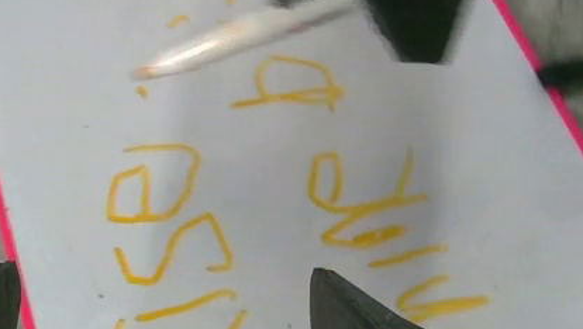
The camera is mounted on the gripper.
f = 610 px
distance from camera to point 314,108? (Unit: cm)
33.3
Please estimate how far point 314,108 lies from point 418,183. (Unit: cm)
6.6
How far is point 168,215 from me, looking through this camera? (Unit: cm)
30.5
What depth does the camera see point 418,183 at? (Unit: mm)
322
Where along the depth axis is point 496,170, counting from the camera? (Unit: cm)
32.8
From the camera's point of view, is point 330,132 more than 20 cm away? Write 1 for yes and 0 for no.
1
